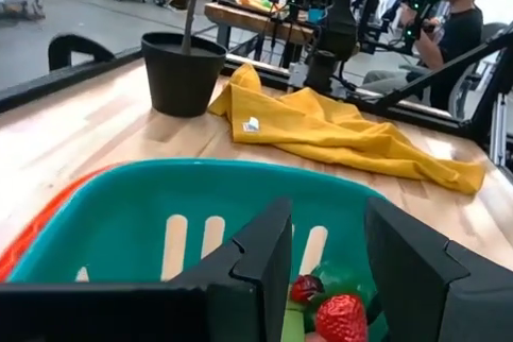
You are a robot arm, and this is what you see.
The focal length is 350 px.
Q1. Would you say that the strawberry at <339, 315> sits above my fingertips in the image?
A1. No.

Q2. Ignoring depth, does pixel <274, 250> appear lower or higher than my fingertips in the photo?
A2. Pixel <274, 250> is lower in the photo.

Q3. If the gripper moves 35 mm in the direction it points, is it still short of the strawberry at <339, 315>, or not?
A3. yes

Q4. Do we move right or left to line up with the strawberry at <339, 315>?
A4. Right, no doubt.

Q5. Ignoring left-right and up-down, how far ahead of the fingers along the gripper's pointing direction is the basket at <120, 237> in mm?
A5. Around 94 mm to go.

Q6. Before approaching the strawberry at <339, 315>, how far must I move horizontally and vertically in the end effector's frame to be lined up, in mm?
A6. Move 11 mm to the right and 104 mm down.

